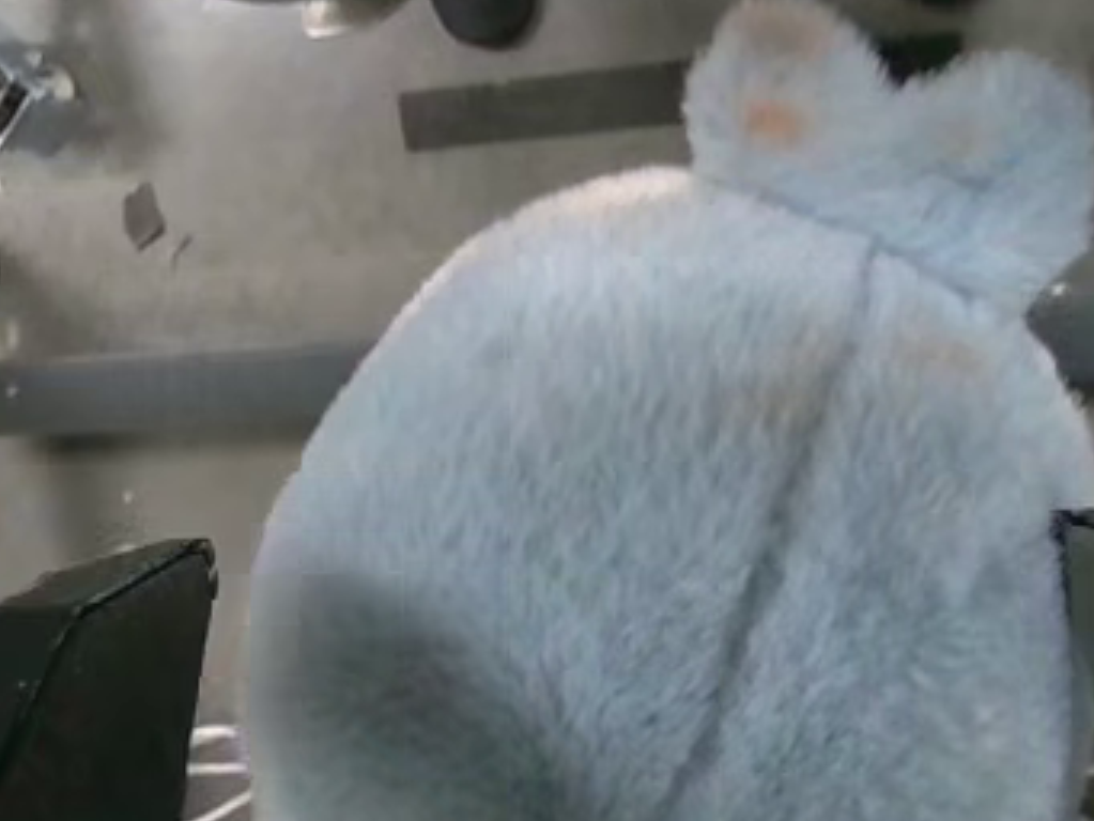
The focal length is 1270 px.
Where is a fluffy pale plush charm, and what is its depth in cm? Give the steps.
Position in the image: (659, 643)
Endpoints: (267, 530), (1056, 560)
Span in the image = sqrt((1056 - 267)^2 + (560 - 530)^2) = 790 px
Actual span ≈ 6.5 cm
Depth = focal length * actual span / span in the image = 1270 * 6.5 / 790 = 10.4 cm
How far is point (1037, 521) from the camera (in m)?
0.102
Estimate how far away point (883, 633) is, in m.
0.097
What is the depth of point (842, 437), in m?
0.098
